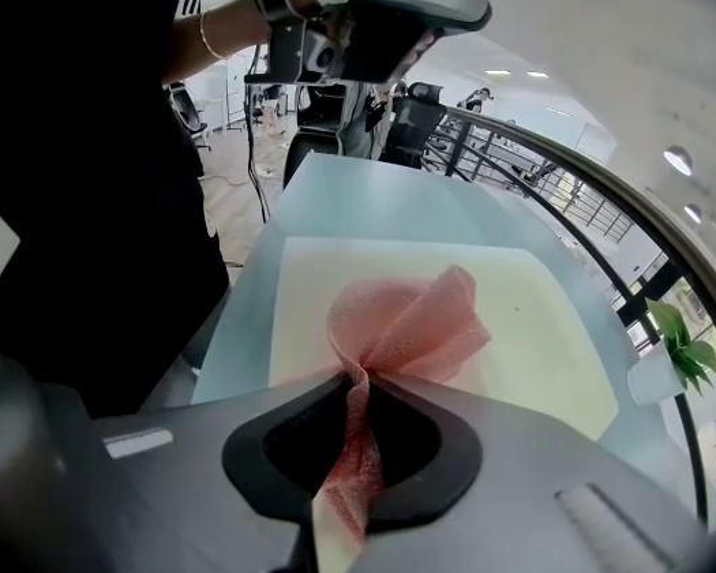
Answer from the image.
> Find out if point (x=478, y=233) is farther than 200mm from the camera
yep
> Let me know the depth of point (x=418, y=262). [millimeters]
Its depth is about 199mm.
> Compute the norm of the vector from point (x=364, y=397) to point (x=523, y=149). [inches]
I'd say 204.2in.
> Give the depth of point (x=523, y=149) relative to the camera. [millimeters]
That's 2964mm.
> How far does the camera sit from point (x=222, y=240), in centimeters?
I'd say 135.0cm.
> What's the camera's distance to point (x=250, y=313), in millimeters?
Around 194mm.
